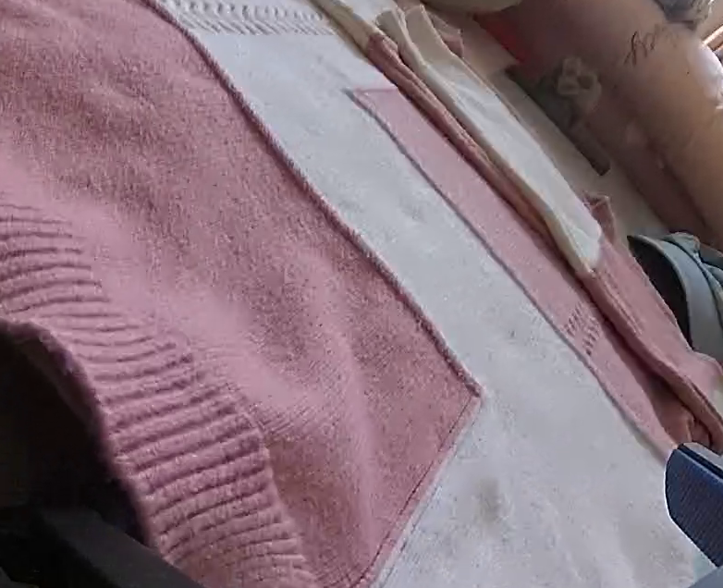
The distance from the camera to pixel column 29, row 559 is 8.2 cm.
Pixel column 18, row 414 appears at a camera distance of 12.7 cm.
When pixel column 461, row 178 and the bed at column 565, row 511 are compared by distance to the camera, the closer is the bed at column 565, row 511.
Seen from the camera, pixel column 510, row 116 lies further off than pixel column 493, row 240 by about 15.5 cm.
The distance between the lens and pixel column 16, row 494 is 11.7 cm.
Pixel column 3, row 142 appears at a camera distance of 15.7 cm.
